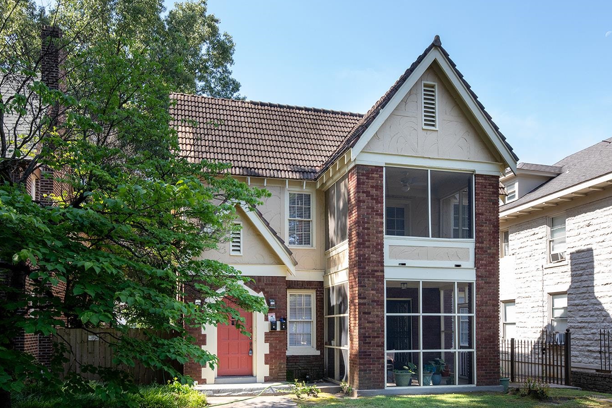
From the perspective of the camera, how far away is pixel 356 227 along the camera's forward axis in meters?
16.1

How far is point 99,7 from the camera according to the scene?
87.4 feet

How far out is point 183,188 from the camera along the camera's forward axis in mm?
8247

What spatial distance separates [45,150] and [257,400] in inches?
340

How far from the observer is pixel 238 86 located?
35178 millimetres

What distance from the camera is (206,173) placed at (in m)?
12.0

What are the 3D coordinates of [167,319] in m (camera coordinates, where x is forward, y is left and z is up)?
(10.08, 2.42, -2.01)

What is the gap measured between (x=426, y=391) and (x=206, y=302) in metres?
8.72

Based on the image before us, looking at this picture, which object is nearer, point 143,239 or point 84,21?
point 143,239

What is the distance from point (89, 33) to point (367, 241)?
878 cm

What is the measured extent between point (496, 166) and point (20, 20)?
579 inches

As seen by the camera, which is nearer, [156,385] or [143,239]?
[143,239]

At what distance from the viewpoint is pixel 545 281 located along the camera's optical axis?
71.9 feet

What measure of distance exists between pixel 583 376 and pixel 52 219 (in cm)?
1727

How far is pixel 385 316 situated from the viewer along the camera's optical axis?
1595cm

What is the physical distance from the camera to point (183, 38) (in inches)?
1172

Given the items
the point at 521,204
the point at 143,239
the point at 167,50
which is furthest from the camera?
the point at 167,50

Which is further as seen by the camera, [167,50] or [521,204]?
[167,50]

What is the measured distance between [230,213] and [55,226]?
5438mm

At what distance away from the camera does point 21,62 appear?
9.90m

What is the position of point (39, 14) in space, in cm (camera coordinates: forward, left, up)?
(1368, 637, 452)

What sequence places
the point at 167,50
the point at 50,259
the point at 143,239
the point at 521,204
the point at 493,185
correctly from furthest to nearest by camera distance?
the point at 167,50 → the point at 521,204 → the point at 493,185 → the point at 143,239 → the point at 50,259

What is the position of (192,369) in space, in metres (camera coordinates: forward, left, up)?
(16.25, 3.19, -4.64)
